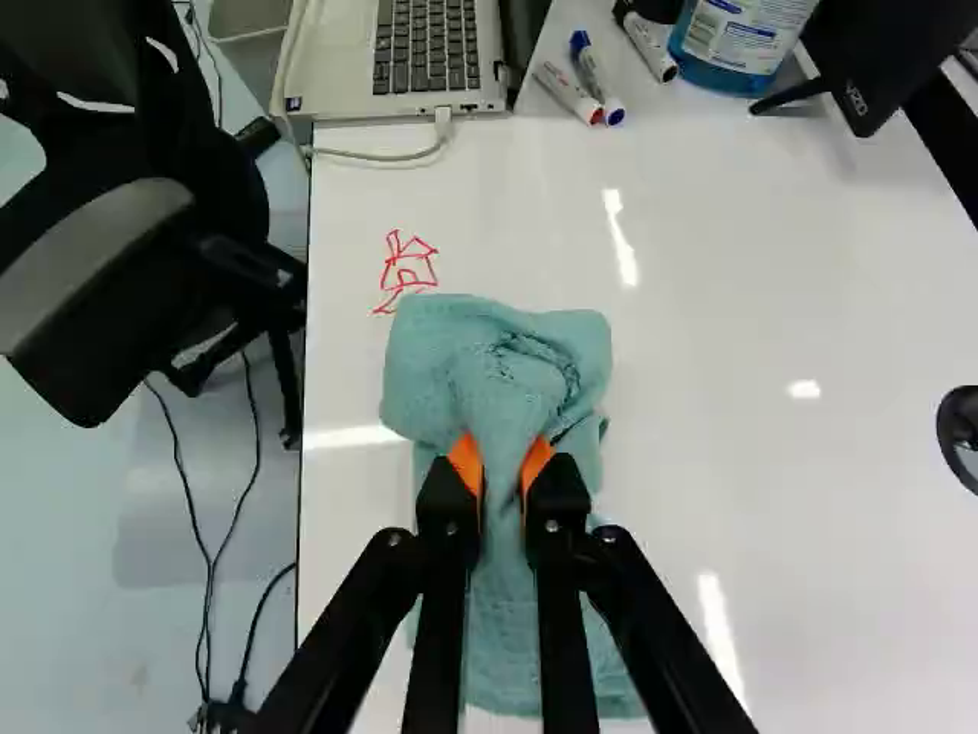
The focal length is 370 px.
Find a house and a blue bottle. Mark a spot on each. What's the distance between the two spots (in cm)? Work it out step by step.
House: pixel (408, 274), depth: about 29.2 cm
Blue bottle: pixel (743, 38), depth: about 31.4 cm
Offset in the image plane: about 36.3 cm
Depth offset = 31.4 - 29.2 = 2.2 cm
Total distance = sqrt(offset in the image plane^2 + depth offset^2) = sqrt(36.3^2 + 2.2^2) = 36.4 cm
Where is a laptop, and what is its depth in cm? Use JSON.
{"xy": [436, 54], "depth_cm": 35.2}
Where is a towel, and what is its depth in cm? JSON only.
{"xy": [498, 367], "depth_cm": 16.3}
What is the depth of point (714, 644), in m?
0.22
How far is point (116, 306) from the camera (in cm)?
52.1
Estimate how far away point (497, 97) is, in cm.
33.6
